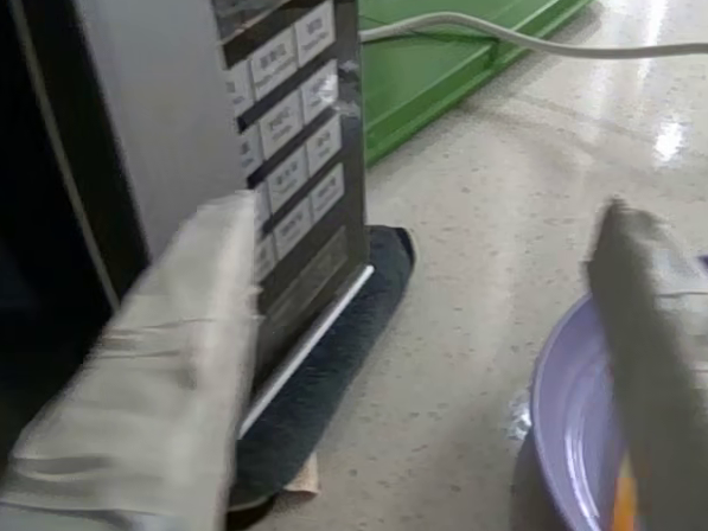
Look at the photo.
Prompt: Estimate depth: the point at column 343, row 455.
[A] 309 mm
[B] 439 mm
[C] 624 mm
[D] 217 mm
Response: A

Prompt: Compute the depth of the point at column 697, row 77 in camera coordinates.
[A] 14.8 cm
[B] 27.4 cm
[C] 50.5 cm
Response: C

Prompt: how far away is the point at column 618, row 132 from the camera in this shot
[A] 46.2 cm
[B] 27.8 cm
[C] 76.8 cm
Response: A

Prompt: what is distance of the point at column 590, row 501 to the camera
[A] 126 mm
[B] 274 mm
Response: B

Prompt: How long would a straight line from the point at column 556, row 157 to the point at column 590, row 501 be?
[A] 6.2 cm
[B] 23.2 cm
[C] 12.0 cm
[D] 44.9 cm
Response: B

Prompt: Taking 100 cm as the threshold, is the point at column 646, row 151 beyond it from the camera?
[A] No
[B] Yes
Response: A

